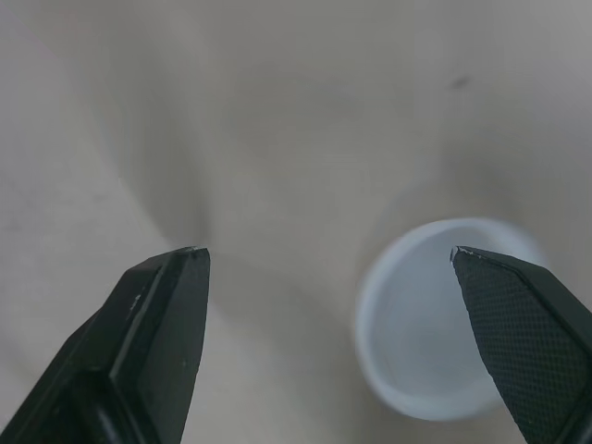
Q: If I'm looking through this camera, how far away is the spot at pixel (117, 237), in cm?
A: 10.1 centimeters
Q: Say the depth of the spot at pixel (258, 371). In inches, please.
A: 4.5 inches
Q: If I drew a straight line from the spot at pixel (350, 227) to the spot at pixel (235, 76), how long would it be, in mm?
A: 56 millimeters
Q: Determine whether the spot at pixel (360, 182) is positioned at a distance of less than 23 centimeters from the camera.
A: yep
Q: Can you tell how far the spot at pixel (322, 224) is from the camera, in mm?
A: 113 millimeters
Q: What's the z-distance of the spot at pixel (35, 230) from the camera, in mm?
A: 97 millimeters
